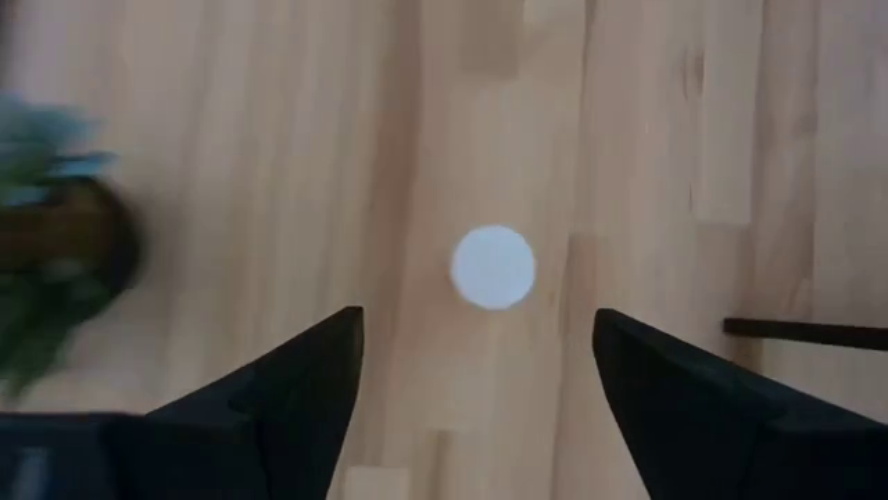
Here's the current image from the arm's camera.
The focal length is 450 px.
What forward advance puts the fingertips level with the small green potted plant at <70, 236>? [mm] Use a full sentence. The small green potted plant at <70, 236> lies ahead of the gripper tips, along the gripper axis, by 99 millimetres.
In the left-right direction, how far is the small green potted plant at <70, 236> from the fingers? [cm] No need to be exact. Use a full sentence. The lateral offset of the small green potted plant at <70, 236> from the gripper fingertips is 19 centimetres to the left.
